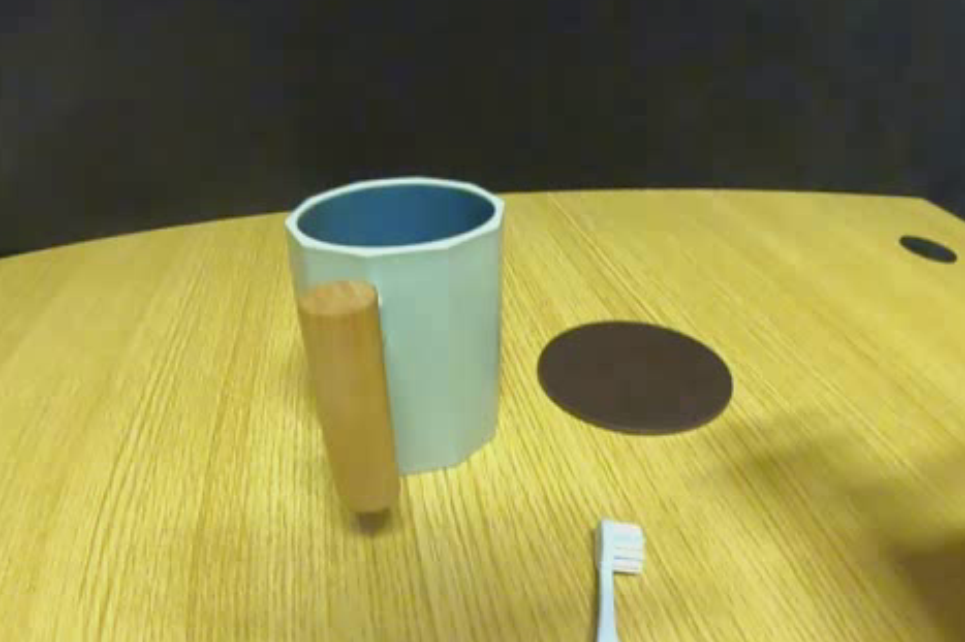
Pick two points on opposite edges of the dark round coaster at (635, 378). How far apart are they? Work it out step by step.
True span ≈ 7.5 cm
Edge pixels: (538, 377), (732, 377)
Span in the image = 732 − 538 = 194 px
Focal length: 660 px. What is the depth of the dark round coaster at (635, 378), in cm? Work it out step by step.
Depth = focal length × true span / span in the image = 660 × 7.5 / 194 = 25.5 cm
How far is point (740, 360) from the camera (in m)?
0.267
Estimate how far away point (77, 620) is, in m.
0.138
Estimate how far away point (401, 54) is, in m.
0.291
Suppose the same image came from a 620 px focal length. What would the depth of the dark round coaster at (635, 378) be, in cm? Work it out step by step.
Depth = focal length × true span / span in the image = 620 × 7.5 / 194 = 24.0 cm
